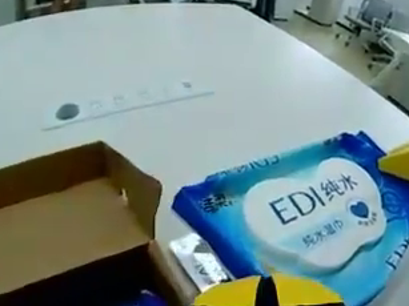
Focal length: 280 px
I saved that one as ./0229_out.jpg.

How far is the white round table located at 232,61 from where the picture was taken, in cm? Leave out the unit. 59.9
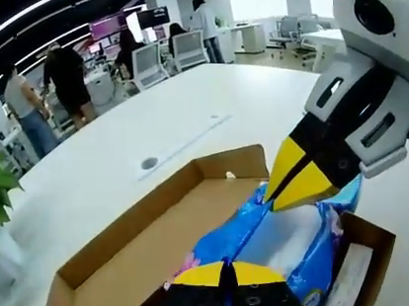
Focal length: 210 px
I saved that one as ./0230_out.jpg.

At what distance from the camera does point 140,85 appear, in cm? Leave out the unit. 227.3
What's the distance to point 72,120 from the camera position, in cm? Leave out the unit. 235.1
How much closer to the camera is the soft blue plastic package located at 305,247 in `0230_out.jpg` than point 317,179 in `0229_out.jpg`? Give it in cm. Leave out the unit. 6.2
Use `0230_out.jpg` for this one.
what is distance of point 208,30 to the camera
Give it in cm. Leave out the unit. 318.4
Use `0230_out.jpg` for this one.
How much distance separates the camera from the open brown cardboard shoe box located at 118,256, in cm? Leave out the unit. 26.0
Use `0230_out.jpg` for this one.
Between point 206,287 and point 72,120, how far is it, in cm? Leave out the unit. 292.1
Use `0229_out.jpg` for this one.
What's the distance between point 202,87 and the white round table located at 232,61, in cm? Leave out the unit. 14.4
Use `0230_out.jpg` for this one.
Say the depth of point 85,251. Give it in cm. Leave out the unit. 24.7
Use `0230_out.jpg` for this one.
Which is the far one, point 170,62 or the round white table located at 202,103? point 170,62
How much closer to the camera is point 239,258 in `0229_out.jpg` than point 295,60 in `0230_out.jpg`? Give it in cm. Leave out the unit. 339.7
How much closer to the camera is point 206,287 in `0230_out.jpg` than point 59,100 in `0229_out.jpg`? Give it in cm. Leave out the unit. 34.7
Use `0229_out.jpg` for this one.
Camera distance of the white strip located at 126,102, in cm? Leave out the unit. 43.7
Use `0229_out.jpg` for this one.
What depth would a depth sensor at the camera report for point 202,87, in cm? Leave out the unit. 50.0
